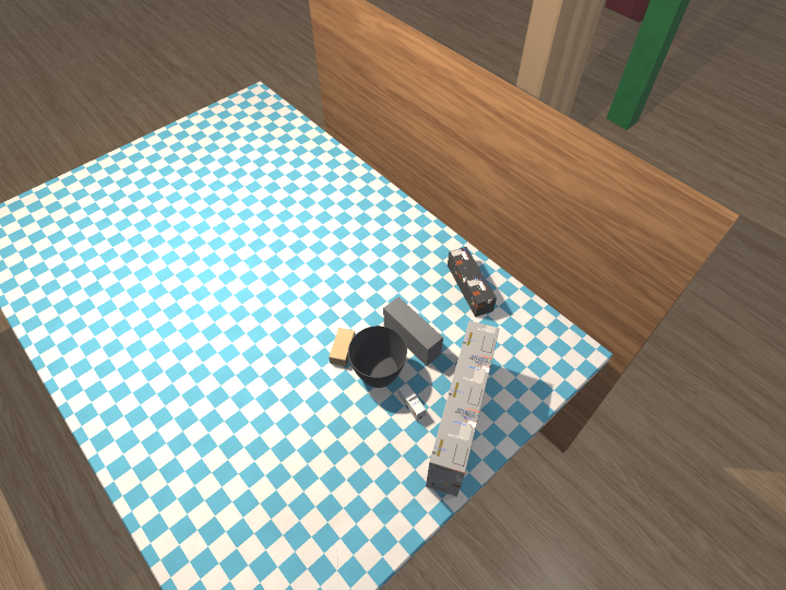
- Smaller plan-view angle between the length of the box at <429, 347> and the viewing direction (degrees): 41
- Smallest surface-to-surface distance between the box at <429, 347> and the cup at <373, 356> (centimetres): 2
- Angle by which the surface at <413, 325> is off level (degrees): 1
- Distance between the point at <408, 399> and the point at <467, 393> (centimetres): 12
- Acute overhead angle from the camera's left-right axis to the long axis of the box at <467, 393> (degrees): 72
